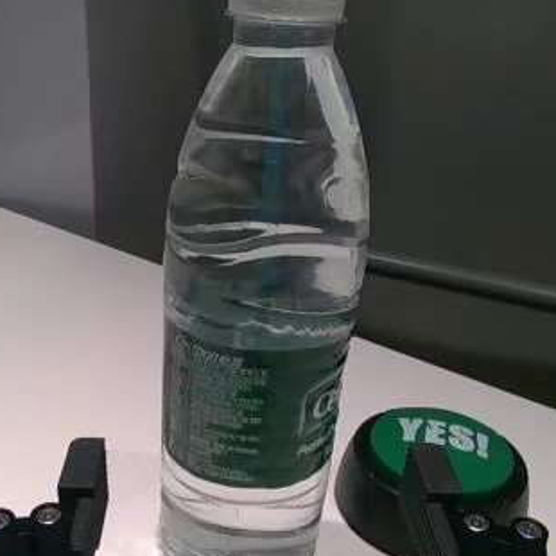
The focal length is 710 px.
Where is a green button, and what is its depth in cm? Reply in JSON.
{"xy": [481, 456], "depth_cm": 28.7}
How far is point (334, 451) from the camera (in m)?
0.350
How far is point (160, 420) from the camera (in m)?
0.376
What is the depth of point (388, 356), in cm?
43.4
